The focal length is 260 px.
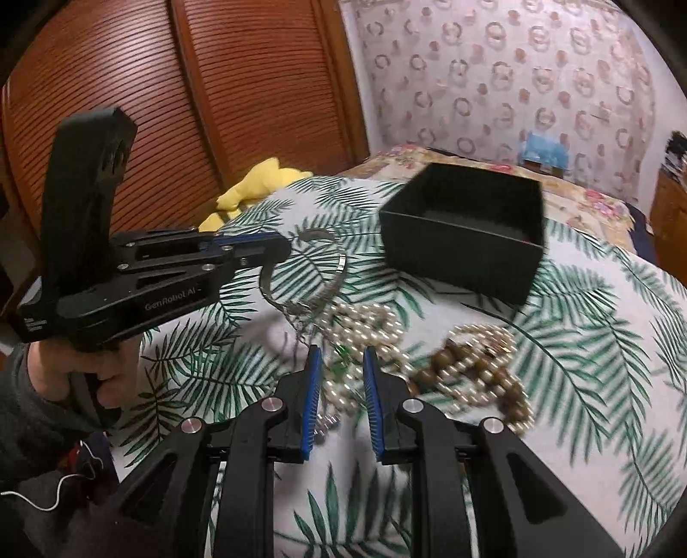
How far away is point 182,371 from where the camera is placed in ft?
0.63

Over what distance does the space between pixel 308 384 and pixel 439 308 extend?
0.13 metres

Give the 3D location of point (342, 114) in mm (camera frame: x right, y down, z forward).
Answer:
(2, -911, 1157)

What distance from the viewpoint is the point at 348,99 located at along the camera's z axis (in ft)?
3.75

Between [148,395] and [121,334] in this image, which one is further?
[148,395]

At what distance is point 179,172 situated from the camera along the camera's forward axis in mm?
726

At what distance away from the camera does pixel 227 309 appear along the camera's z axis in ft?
0.78

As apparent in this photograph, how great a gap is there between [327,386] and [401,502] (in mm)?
85

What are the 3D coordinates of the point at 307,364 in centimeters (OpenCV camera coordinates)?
(-1.5, 3.1, 10.7)

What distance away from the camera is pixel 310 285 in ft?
0.78

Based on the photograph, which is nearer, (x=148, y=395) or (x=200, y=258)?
(x=200, y=258)

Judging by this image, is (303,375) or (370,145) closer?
(303,375)

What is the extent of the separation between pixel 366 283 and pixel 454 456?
0.18 m

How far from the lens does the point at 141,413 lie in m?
0.16

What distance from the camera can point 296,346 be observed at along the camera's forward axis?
0.19 meters

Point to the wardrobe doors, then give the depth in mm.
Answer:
(172, 107), 598 mm

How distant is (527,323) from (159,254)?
262 millimetres

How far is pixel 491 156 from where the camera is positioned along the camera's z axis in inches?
62.24

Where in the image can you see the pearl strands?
(369, 326)
